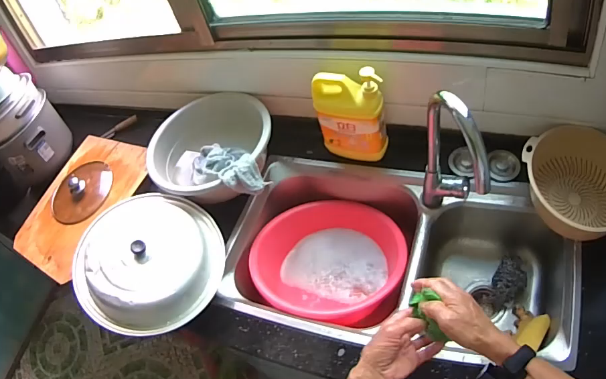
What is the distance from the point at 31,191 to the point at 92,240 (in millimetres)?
861

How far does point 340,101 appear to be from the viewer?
837 millimetres

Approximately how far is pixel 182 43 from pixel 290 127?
2.561 feet

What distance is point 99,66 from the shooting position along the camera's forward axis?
1180mm

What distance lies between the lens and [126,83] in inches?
46.06

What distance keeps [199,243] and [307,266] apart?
0.289 metres

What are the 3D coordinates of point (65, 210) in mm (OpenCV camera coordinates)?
(-658, 75, 1011)

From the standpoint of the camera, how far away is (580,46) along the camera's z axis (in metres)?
0.635

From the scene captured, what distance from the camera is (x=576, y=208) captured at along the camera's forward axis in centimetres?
73.5

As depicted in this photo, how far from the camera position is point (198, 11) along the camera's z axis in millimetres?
873

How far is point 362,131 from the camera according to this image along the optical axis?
86.4 centimetres

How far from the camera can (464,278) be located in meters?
0.917

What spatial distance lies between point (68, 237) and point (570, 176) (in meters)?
1.245

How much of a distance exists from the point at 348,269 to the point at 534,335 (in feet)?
1.520

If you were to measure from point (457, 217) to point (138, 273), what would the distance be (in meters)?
0.717

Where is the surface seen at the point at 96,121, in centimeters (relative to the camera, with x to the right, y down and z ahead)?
(-71.0, -22.1, 127.1)

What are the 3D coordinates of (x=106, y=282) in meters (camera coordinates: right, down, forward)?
(-0.380, 0.193, 0.728)

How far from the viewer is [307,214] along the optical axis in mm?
941
